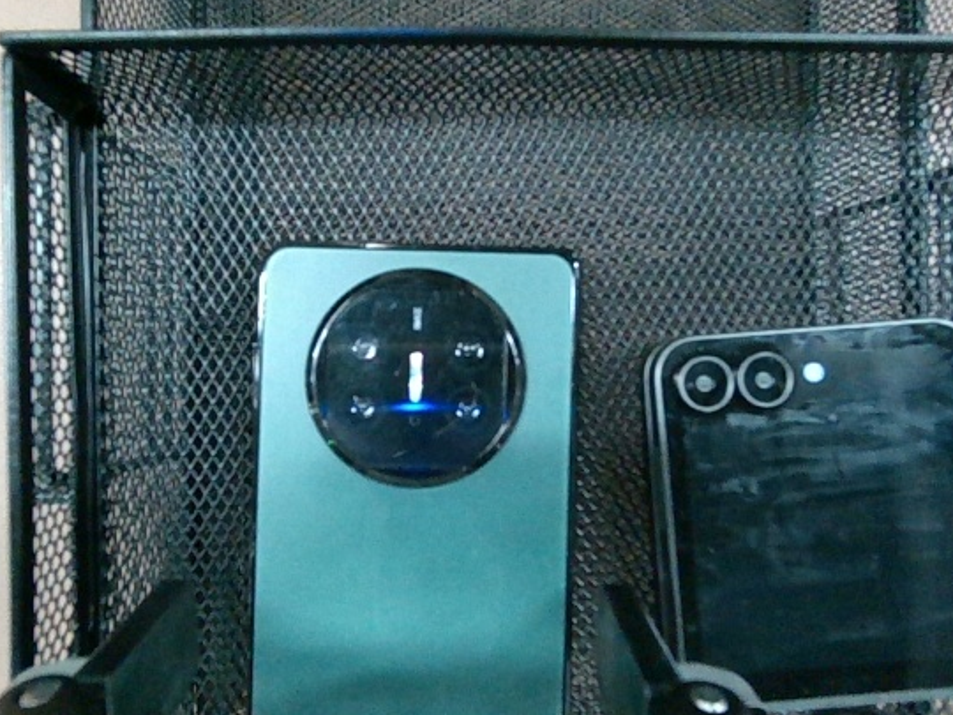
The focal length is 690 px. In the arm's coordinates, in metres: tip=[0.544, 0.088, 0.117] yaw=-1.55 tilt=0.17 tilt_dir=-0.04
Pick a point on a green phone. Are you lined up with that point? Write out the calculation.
Green phone: at (413, 500)
Going straight down, the gripper lands at: (402, 601)
Offset right in the picture ≈ 0.004 m
Offset up in the picture ≈ 0.027 m
Picture right, in the arm's axes = (cos(yaw), sin(yaw)) = (cos(-1.55), sin(-1.55)) = (0.021, -1.000)
Picture up, in the arm's axes = (-sin(yaw), cos(yaw)) = (1.000, 0.021)
Move = offset right × picture right + offset up × picture up = 0.004 × (0.021, -1.000) + 0.027 × (1.000, 0.021) = (0.027, -0.003) m
Goal = tip + move = (0.544, 0.088) + (0.027, -0.003) = (0.571, 0.085) m
Length of the move = √(0.027² + (-0.003)²) = 0.027 m
Lined up (within 0.02 m)? 0.027 ≥ 0.02, so no
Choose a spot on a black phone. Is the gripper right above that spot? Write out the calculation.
Black phone: at (825, 539)
Going straight down, the gripper lands at: (402, 601)
Offset right in the picture ≈ 0.093 m
Offset up in the picture ≈ 0.017 m
Picture right, in the arm's axes = (cos(yaw), sin(yaw)) = (cos(-1.55), sin(-1.55)) = (0.021, -1.000)
Picture up, in the arm's axes = (-sin(yaw), cos(yaw)) = (1.000, 0.021)
Move = offset right × picture right + offset up × picture up = 0.093 × (0.021, -1.000) + 0.017 × (1.000, 0.021) = (0.019, -0.093) m
Goal = tip + move = (0.544, 0.088) + (0.019, -0.093) = (0.563, -0.005) m
Length of the move = √(0.019² + (-0.093)²) = 0.095 m
Lined up (within 0.02 m)? 0.095 ≥ 0.02, so no
